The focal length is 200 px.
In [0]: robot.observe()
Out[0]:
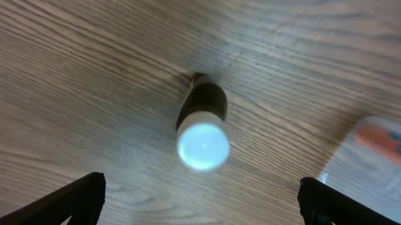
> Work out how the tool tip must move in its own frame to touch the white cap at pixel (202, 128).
Right by 0.002 metres, up by 0.018 metres, forward by 0.020 metres
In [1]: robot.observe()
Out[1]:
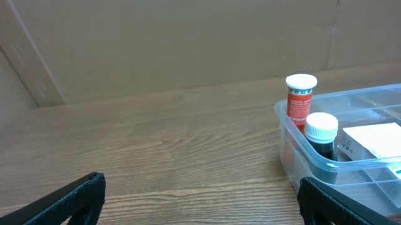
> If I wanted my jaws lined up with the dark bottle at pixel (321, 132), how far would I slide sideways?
Right by 0.121 metres
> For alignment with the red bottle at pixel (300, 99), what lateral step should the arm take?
Right by 0.119 metres
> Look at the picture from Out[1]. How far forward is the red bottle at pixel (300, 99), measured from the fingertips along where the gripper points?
0.152 metres
